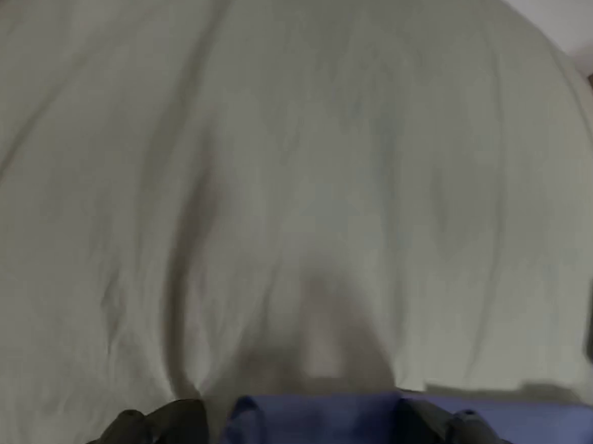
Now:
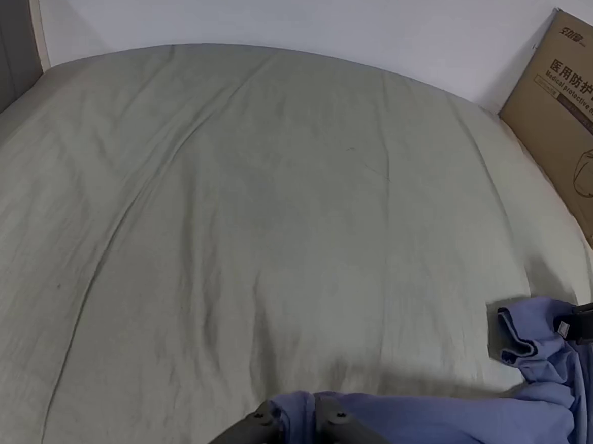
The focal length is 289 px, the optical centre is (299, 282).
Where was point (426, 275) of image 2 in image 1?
[528, 197]
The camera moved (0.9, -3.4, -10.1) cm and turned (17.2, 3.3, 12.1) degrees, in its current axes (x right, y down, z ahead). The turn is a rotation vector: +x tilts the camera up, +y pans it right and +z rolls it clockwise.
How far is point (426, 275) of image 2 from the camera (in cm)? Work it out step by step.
In image 1: (528, 197)
Lens distortion: too large to triangulate
Estimated depth ≈ 28.4 cm
